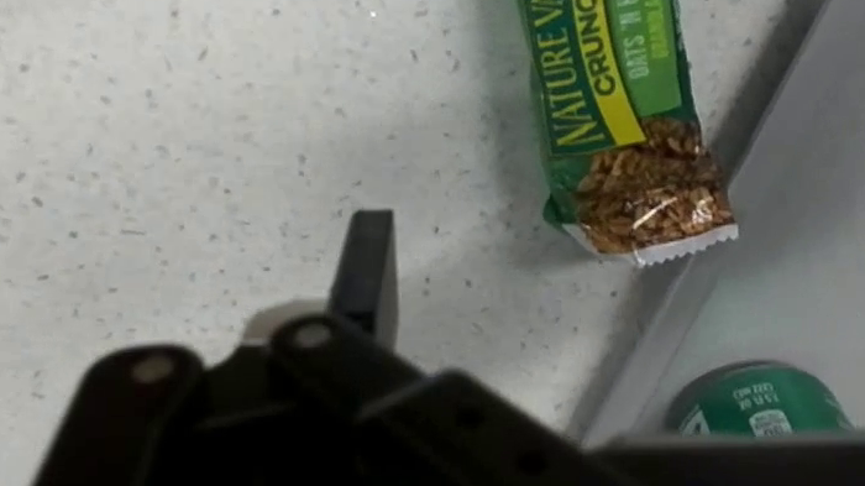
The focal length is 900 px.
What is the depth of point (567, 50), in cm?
22.0
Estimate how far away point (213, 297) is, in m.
0.272
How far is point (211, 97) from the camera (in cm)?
24.6
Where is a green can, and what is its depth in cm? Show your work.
Location: (760, 398)
Edge pixels: (675, 399), (835, 399)
Apparent span = 835 − 675 = 160 px
True span ≈ 4.9 cm
Distance = focal length × true span / apparent span = 900 × 4.9 / 160 = 27.6 cm
